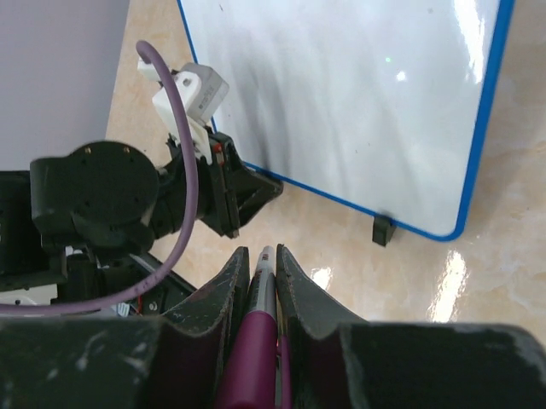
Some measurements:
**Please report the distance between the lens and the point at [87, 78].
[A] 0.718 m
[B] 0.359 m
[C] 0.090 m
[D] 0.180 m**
A

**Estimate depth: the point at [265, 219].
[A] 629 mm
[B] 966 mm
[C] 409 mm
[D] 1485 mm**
C

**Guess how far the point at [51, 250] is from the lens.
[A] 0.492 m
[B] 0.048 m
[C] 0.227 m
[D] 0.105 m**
C

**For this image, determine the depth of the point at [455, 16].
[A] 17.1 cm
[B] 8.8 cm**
A

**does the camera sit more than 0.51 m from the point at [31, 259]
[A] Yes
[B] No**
B

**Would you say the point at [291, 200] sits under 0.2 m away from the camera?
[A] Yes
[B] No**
B

